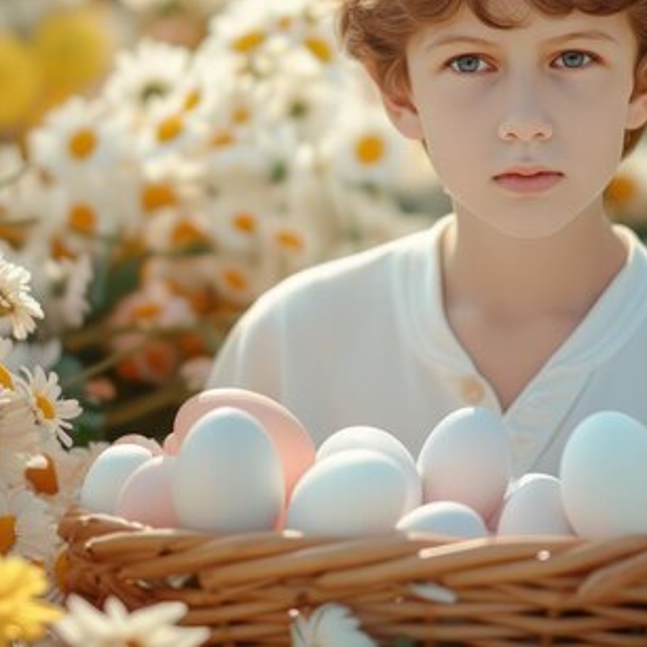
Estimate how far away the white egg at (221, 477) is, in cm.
174.1
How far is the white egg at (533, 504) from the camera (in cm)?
178.3
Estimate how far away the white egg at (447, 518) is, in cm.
175.6
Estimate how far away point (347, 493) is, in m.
1.737
